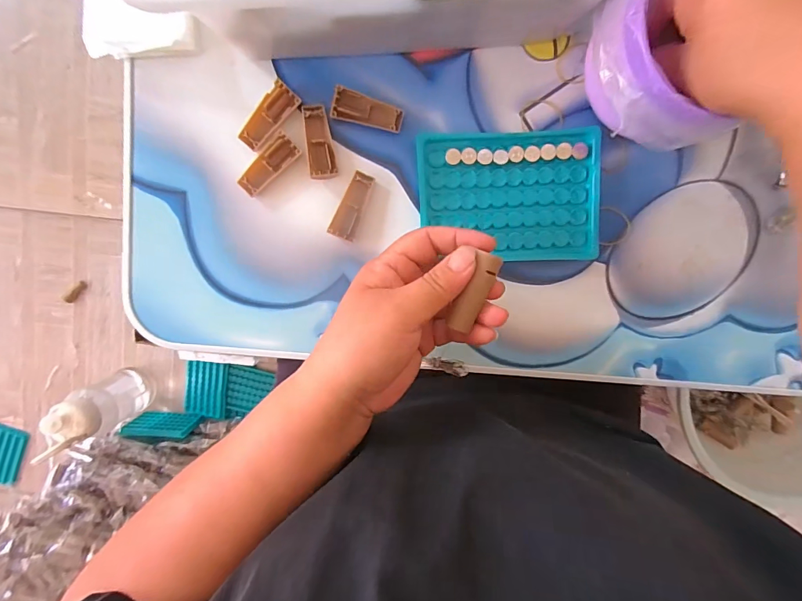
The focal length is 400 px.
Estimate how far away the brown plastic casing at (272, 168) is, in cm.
28.7
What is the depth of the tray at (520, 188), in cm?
29.8
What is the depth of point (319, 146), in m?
0.28
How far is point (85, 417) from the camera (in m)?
0.69
